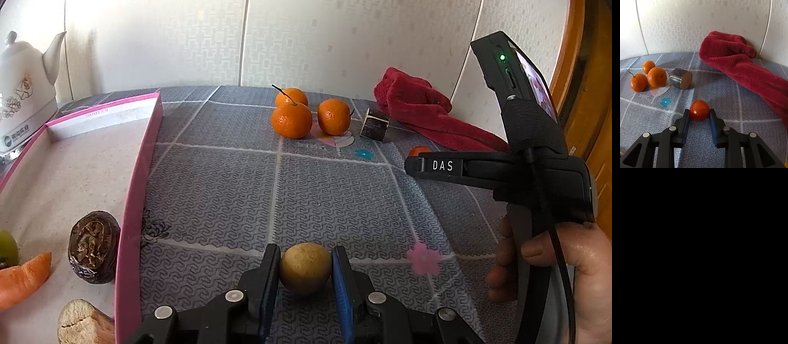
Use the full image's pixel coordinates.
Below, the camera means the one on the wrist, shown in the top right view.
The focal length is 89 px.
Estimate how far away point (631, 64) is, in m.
0.235
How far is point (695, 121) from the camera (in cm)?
12.2
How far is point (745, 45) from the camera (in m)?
0.150
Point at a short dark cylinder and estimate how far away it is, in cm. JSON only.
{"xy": [680, 80], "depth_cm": 13.6}
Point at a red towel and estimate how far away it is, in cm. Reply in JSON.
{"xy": [751, 73], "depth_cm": 12.8}
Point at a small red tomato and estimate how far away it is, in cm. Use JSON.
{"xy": [699, 110], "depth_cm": 10.7}
